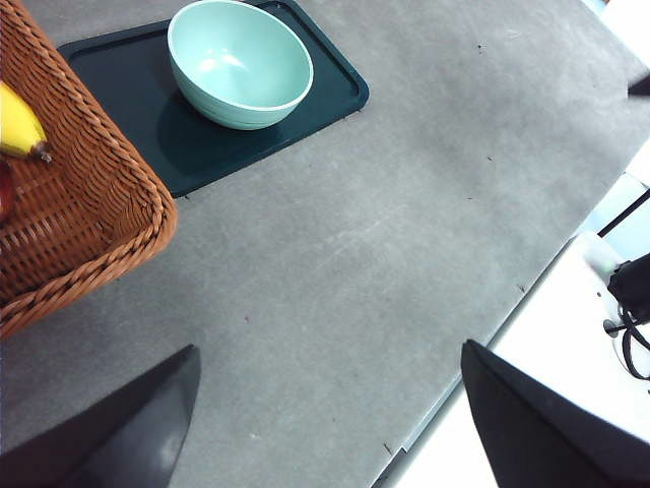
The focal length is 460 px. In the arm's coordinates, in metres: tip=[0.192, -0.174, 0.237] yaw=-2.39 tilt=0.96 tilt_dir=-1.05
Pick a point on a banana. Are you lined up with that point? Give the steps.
Banana: pixel (23, 139)
Where the gripper would land if it went straight down: (228, 462)
Offset right in the image ~ -0.159 m
Offset up in the image ~ 0.174 m
Image right, in the arm's axes = (cos(yaw), sin(yaw)) = (cos(-2.39), sin(-2.39)) = (-0.731, -0.683)
Image up, in the arm's axes = (-sin(yaw), cos(yaw)) = (0.683, -0.731)
Move = offset right * image right + offset up * image up = -0.159 * (-0.731, -0.683) + 0.174 * (0.683, -0.731) = (0.235, -0.019) m
Target = tip + move = (0.192, -0.174) + (0.235, -0.019) = (0.427, -0.193) m
Distance to move = sqrt(0.235**2 + (-0.019)**2) = 0.236 m
Lined up (within 0.02 m)? 0.236 >= 0.02, so no
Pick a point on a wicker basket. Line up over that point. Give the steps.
Wicker basket: pixel (93, 214)
Where the gripper would land if it went straight down: (228, 462)
Offset right in the image ~ -0.115 m
Offset up in the image ~ 0.151 m
Image right, in the arm's axes = (cos(yaw), sin(yaw)) = (cos(-2.39), sin(-2.39)) = (-0.731, -0.683)
Image up, in the arm's axes = (-sin(yaw), cos(yaw)) = (0.683, -0.731)
Move = offset right * image right + offset up * image up = -0.115 * (-0.731, -0.683) + 0.151 * (0.683, -0.731) = (0.187, -0.032) m
Target = tip + move = (0.192, -0.174) + (0.187, -0.032) = (0.379, -0.206) m
Distance to move = sqrt(0.187**2 + (-0.032)**2) = 0.190 m
Lined up before moving (within 0.02 m)? 0.190 >= 0.02, so no
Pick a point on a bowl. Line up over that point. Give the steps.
Bowl: pixel (242, 66)
Where the gripper would land if it went straight down: (228, 462)
Offset right in the image ~ -0.032 m (measured in the arm's xy plane; from this camera angle, the point appears right of the landing spot)
Offset up in the image ~ 0.339 m
Image right, in the arm's axes = (cos(yaw), sin(yaw)) = (cos(-2.39), sin(-2.39)) = (-0.731, -0.683)
Image up, in the arm's axes = (-sin(yaw), cos(yaw)) = (0.683, -0.731)
Move = offset right * image right + offset up * image up = -0.032 * (-0.731, -0.683) + 0.339 * (0.683, -0.731) = (0.255, -0.226) m
Target = tip + move = (0.192, -0.174) + (0.255, -0.226) = (0.447, -0.400) m
Distance to move = sqrt(0.255**2 + (-0.226)**2) = 0.341 m
Lined up before moving (within 0.02 m)? 0.341 >= 0.02, so no
